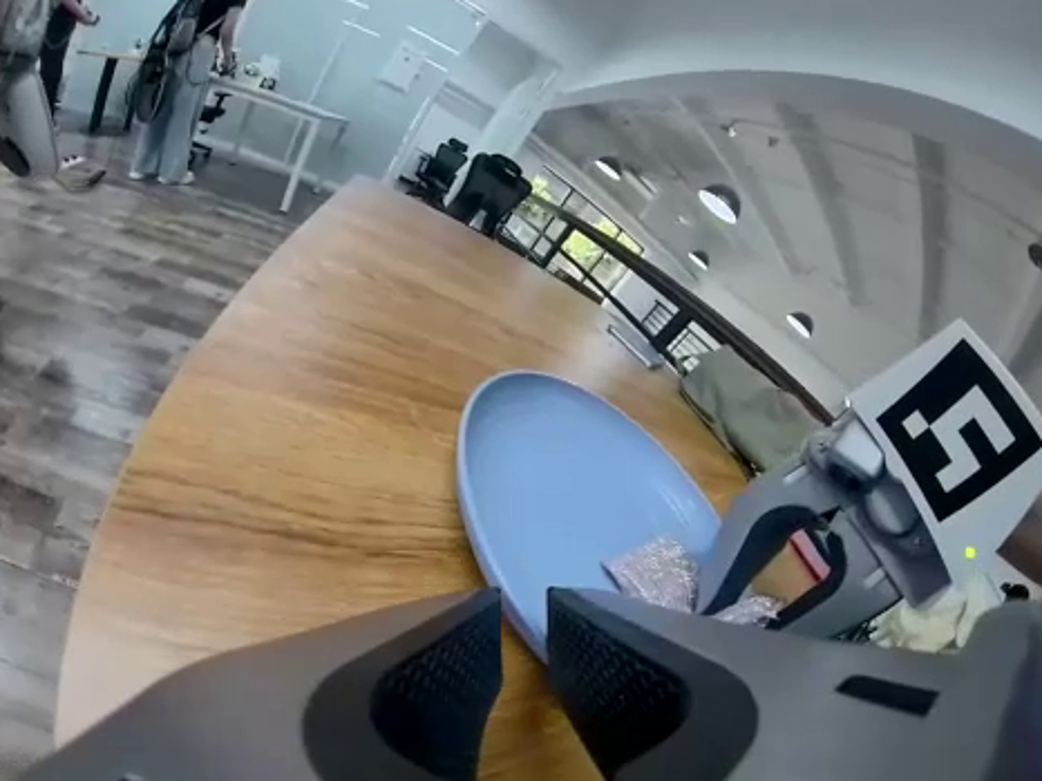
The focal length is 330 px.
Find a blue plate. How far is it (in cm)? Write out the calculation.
Location: (564, 484)
Endpoints: (491, 381), (608, 559)
Span in pixels = sqrt((608 - 491)**2 + (559 - 381)**2) = 213 px
Physical span ~ 13.0 cm
Depth = focal length * physical span / span in pixels = 330 * 13.0 / 213 = 20.1 cm
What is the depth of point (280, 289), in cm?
19.9
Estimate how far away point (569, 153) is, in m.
4.411
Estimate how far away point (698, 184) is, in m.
4.129
